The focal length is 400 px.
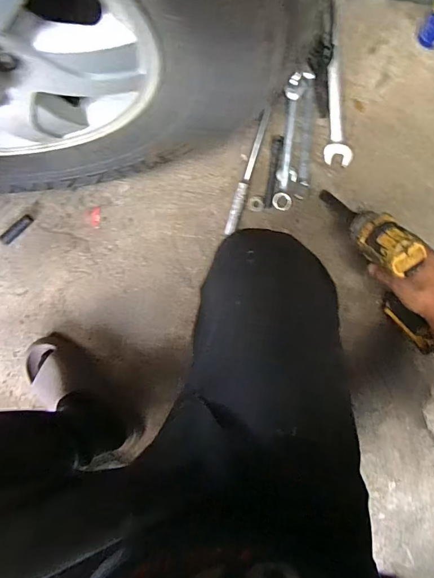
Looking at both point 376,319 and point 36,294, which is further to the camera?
point 36,294

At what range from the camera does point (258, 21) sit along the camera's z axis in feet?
0.985

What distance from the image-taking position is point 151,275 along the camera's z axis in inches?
31.33

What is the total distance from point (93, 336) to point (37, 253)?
0.209 metres

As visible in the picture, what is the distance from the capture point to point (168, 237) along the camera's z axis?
0.783 m

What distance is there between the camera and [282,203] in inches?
28.96

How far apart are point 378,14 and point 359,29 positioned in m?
0.036

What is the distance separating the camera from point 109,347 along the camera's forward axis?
2.645 feet

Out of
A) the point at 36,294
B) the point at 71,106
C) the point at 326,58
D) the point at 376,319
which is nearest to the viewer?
the point at 71,106

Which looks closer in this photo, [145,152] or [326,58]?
[145,152]

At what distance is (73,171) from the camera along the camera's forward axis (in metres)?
0.625

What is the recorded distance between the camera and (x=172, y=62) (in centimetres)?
38.9

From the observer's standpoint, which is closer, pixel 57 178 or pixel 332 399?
pixel 332 399

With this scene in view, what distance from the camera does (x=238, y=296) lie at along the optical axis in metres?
0.441

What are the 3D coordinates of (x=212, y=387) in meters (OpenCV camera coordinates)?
(-0.005, 0.108, 0.437)

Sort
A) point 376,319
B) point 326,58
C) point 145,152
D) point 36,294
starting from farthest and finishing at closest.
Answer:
point 36,294
point 376,319
point 326,58
point 145,152

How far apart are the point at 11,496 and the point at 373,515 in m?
0.676

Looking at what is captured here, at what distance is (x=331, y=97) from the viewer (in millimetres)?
696

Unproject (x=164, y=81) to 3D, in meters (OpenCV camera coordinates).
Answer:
(-0.057, -0.225, 0.430)

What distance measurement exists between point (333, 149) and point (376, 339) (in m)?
0.360

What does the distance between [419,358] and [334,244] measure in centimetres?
25.8

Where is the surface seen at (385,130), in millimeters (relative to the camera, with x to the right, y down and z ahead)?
(302, -283, 710)

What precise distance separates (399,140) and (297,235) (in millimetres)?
243
